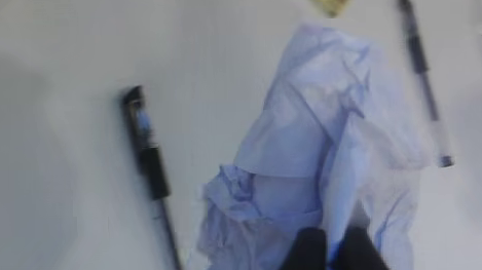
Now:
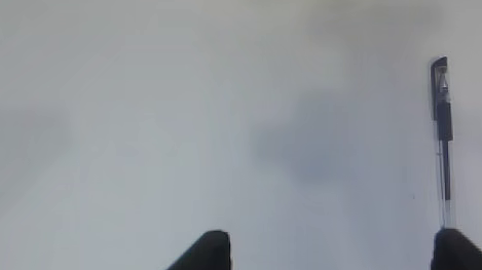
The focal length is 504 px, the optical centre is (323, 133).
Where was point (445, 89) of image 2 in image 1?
[147, 130]
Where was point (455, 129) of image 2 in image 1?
[176, 176]
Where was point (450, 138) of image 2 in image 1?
[170, 191]
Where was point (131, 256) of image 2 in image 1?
out of view
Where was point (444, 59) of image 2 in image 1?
[138, 88]
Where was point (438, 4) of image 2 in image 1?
[109, 16]
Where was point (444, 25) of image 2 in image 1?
[126, 42]
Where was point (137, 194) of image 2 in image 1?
out of view
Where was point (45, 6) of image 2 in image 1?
out of view
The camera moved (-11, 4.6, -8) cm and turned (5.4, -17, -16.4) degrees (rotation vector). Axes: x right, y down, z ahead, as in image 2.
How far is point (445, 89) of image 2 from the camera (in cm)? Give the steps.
In image 1: (147, 130)
Lens distortion: small
Without the rotation = (147, 130) rotated by (-5.4, 17, 16.4) degrees = (302, 150)
Parallax in x = 302 - 445 = -143 px
Pixels from centre = 302 - 323 = -21 px
Depth = (focal length * move right - pixels from centre * move ahead) / parallax = (504 * (-11) - (-21) * (-8)) / (-143) = (-5544 - 168) / (-143) = -5712 / (-143) = 39.9 cm
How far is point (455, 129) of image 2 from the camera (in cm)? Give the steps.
In image 1: (176, 176)
Lens distortion: small
Without the rotation = (176, 176) rotated by (-5.4, 17, 16.4) degrees = (315, 200)
Parallax in x = 315 - 455 = -140 px
Pixels from centre = 315 - 323 = -8 px
Depth = (focal length * move right - pixels from centre * move ahead) / parallax = (504 * (-11) - (-8) * (-8)) / (-140) = (-5544 - 64) / (-140) = -5608 / (-140) = 40.1 cm
